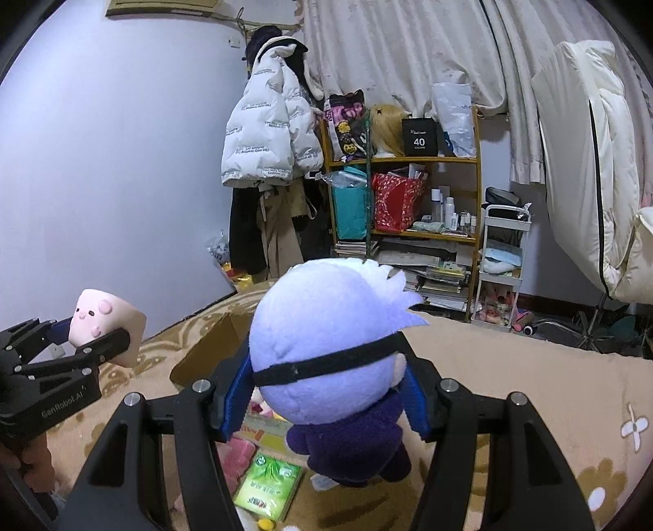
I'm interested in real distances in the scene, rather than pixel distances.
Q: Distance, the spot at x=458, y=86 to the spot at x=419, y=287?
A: 36.1 inches
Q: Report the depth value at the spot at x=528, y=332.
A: 33.6 inches
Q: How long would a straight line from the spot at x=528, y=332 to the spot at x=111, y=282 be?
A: 76.6 inches
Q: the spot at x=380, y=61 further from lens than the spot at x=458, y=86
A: yes
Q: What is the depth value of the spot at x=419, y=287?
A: 43.7 inches
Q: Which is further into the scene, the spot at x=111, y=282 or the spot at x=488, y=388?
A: the spot at x=111, y=282
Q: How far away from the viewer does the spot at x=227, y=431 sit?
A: 2.4 inches
